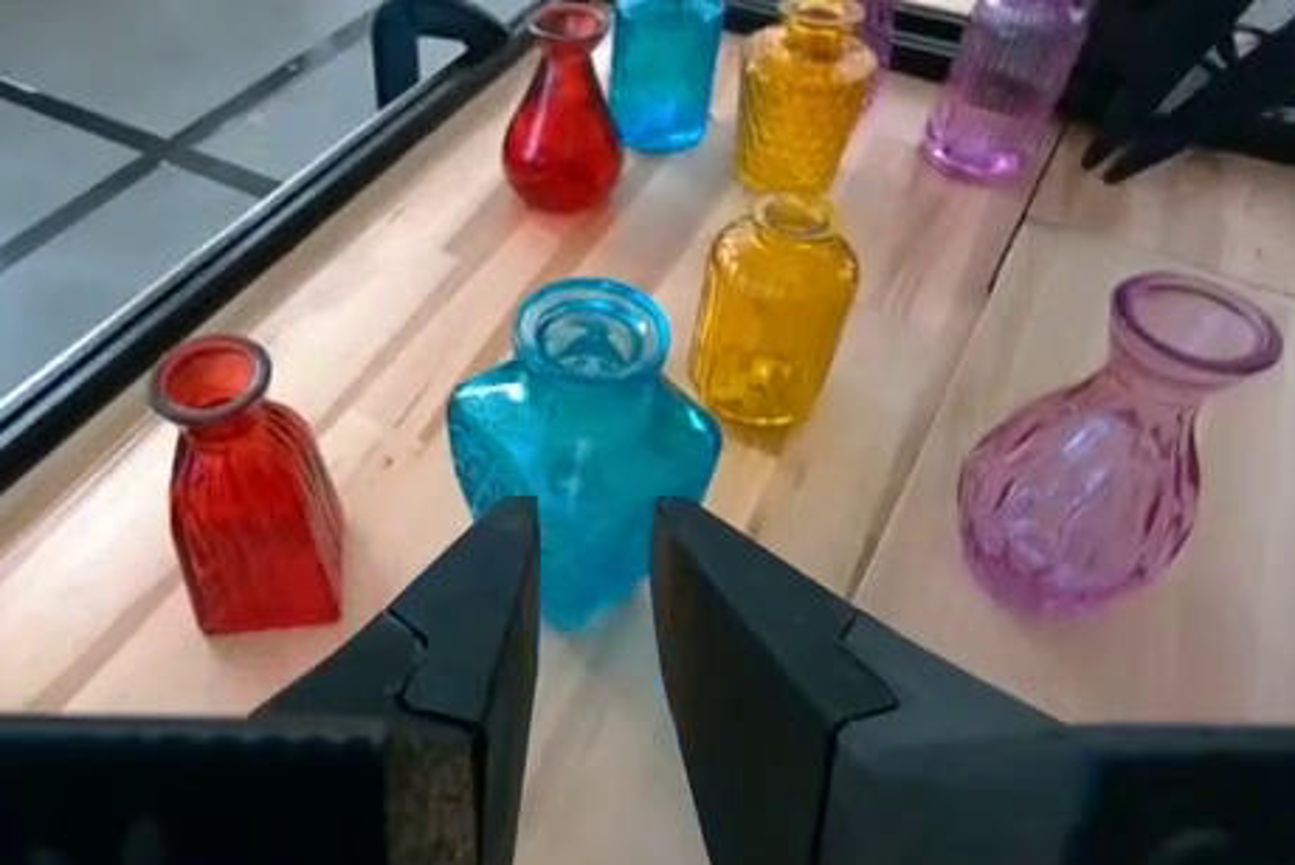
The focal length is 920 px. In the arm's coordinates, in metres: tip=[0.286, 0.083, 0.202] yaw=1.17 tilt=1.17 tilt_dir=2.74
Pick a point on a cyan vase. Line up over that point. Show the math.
Cyan vase: at (586, 440)
Where the gripper would land: below the image
Error right in the image ≈ 0.007 m
Error up in the image ≈ 0.117 m
Image right, in the arm's axes = (cos(yaw), sin(yaw)) = (cos(1.17), sin(1.17)) = (0.390, 0.921)
Image up, in the arm's axes = (-sin(yaw), cos(yaw)) = (-0.921, 0.390)
Move = error right · image right + error up · image up = 0.007 · (0.390, 0.921) + 0.117 · (-0.921, 0.390) = (-0.105, 0.052) m
Goal = tip + move = (0.286, 0.083) + (-0.105, 0.052) = (0.181, 0.135) m
Length of the move = √((-0.105)² + 0.052²) = 0.117 m
Lined up to begin with (within 0.02 m)? 0.117 ≥ 0.02, so no
